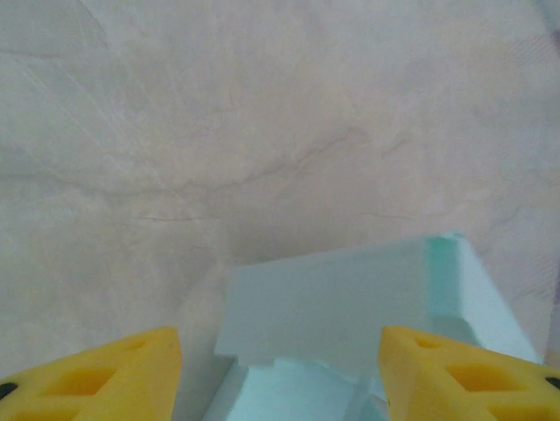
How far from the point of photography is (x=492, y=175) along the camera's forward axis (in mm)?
397

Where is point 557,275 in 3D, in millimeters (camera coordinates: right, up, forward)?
(482, -112, 605)

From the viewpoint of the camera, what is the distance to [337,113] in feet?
0.762

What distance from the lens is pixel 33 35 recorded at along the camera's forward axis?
12.9 centimetres

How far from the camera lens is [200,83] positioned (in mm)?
171

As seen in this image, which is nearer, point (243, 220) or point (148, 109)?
point (148, 109)

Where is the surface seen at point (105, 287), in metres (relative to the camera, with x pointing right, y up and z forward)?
(-0.076, -0.034, 0.151)

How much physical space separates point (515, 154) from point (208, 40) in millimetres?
425

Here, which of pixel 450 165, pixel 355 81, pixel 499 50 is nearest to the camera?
pixel 355 81

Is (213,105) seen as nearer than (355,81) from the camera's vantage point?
Yes

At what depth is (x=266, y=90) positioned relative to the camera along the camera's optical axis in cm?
19.6

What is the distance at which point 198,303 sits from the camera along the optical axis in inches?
7.08

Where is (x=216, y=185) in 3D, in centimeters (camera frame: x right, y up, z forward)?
(-3.3, 1.3, 18.1)

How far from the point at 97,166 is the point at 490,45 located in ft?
1.324

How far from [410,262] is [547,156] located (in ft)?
1.726

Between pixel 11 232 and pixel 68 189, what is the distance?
25mm

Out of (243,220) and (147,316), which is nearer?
(147,316)

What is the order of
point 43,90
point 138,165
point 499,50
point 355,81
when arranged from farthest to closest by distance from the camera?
point 499,50
point 355,81
point 138,165
point 43,90

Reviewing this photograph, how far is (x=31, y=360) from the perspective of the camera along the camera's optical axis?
0.445 ft

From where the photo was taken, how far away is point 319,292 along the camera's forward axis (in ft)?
0.466

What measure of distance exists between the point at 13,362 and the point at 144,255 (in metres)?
0.062

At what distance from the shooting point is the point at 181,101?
0.543 feet

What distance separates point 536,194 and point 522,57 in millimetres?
193
